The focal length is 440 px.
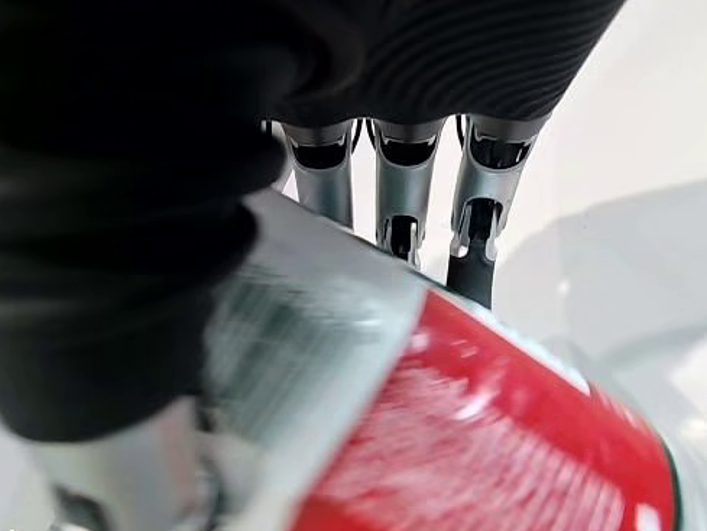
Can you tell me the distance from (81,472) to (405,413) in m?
0.049

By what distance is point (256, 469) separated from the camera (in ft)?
0.235

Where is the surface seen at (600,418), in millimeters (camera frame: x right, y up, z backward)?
(45, -28, -78)

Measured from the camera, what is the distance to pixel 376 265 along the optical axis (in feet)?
0.289

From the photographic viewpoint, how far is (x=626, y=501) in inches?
2.78

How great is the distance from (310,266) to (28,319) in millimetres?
45

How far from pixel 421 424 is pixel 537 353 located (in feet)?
0.101

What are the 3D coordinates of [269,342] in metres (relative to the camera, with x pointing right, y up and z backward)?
(-0.015, -0.013, -0.077)

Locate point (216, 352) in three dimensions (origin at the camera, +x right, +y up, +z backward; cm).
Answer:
(-2.4, -1.5, -7.6)

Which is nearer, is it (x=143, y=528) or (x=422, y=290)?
(x=143, y=528)

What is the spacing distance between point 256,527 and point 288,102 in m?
0.068

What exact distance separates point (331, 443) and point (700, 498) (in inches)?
2.47

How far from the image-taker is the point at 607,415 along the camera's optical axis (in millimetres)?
79

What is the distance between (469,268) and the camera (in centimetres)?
12.3

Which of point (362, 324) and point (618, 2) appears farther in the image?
point (362, 324)

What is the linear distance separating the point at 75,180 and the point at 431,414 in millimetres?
62

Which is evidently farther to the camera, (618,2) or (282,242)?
(282,242)

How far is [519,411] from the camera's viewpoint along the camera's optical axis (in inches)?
2.99

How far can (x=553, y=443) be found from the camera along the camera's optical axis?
7.2 cm

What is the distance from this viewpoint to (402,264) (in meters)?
0.092

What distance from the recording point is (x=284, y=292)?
80mm
